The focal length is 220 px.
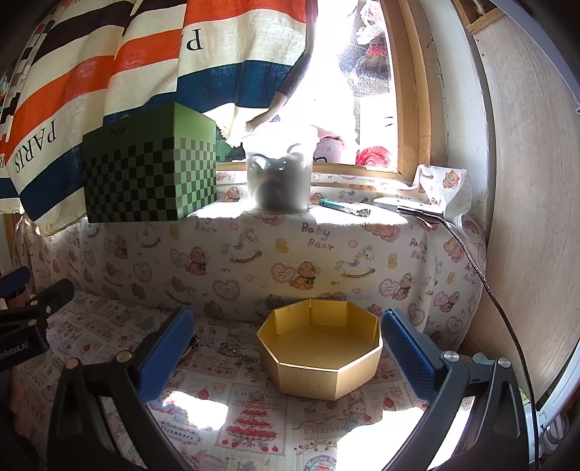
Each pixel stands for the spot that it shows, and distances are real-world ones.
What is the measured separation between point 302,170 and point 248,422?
0.258 meters

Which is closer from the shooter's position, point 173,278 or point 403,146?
point 173,278

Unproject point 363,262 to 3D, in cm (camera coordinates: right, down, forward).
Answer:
(8.4, 2.0, 23.7)

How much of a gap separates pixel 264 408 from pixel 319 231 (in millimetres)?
182

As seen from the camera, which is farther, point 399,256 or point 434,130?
point 434,130

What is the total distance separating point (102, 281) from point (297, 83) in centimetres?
41.3

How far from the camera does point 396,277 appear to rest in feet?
0.804

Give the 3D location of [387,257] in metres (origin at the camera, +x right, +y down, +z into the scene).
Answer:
(0.114, 0.015, 0.236)

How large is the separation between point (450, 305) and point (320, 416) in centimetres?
25.1

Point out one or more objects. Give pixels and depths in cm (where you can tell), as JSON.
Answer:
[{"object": "empty gold octagonal box", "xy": [321, 350], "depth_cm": 22.2}, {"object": "translucent tub", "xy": [277, 170], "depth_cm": 23.3}, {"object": "pen", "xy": [343, 207], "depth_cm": 26.5}, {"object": "silver chain", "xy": [233, 352]}]

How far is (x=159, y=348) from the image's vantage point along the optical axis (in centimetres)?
6.6

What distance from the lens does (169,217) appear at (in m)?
0.218

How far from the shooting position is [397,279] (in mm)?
246

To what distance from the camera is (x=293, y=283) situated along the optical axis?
25.9 cm

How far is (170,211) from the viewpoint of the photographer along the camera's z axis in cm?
21.5

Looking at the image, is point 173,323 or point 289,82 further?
point 289,82

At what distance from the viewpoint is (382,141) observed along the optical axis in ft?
1.485

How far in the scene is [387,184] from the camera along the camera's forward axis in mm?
327
